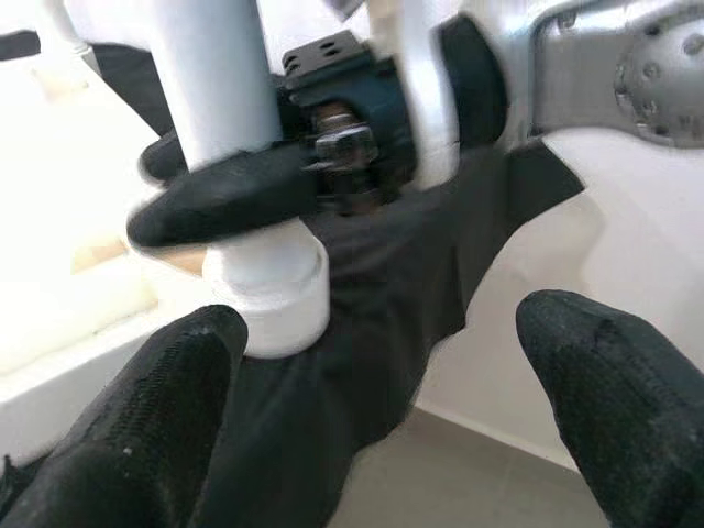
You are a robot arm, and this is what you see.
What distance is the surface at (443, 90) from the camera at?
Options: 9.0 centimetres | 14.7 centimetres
14.7 centimetres
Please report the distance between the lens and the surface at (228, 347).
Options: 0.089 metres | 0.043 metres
0.089 metres
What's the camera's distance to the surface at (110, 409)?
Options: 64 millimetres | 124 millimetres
64 millimetres
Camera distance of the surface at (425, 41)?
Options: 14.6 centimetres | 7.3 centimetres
14.6 centimetres
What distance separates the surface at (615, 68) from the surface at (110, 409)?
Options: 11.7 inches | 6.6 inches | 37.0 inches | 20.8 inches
6.6 inches
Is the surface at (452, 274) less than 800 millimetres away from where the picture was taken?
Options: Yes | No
Yes
